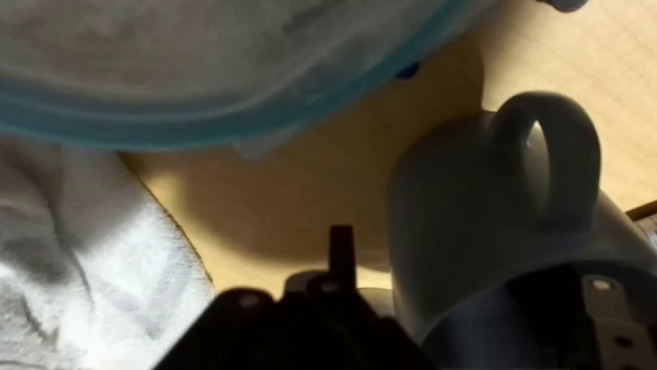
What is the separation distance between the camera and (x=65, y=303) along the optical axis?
8.53 inches

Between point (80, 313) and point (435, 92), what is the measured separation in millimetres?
177

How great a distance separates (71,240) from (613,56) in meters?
0.226

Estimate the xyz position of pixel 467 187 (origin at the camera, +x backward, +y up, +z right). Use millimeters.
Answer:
(-166, -1, 45)

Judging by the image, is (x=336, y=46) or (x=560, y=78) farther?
(x=560, y=78)

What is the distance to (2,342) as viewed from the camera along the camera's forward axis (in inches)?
7.64

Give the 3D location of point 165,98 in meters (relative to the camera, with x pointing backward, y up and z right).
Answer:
(-0.111, 0.018, -0.034)

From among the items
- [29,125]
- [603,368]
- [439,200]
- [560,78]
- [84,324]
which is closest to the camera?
[603,368]

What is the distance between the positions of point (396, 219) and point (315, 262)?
6.9cm

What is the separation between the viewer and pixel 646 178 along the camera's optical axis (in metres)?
0.227

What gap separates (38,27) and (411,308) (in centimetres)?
12.1

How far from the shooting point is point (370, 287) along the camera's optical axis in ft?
0.858

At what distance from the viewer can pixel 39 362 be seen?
20.4cm

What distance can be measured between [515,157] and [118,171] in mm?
152

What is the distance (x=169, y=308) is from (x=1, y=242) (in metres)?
0.081

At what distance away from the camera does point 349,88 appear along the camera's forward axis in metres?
0.107

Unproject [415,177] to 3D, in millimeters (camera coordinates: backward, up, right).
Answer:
(-193, 3, 32)

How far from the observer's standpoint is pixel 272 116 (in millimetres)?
110

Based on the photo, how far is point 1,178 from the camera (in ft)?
0.598

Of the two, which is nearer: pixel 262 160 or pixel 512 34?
pixel 512 34

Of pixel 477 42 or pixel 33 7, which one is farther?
pixel 477 42

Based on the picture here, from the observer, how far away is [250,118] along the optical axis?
11.0cm

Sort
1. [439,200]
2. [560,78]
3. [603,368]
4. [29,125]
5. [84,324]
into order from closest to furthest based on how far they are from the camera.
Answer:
[603,368], [29,125], [439,200], [560,78], [84,324]
